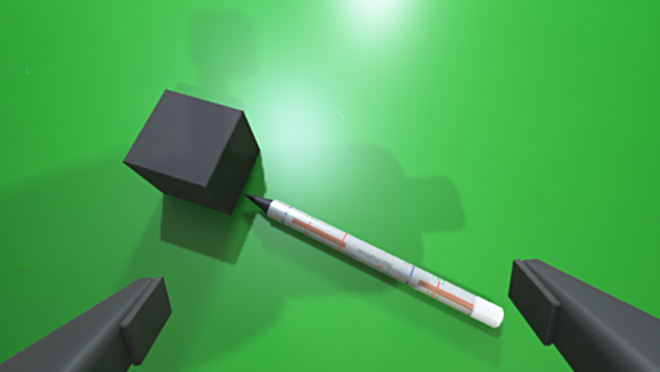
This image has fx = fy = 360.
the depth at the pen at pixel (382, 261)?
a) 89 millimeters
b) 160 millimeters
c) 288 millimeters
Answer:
b
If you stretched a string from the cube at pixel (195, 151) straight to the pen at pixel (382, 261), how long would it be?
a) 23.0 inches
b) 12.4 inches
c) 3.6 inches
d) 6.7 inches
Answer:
c
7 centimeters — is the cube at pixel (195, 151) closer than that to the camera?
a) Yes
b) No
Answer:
b
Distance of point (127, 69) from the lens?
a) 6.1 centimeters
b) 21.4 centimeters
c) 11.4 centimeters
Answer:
b
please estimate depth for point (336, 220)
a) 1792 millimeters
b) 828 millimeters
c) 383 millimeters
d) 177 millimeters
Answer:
d
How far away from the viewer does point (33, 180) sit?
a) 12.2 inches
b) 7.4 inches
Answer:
b
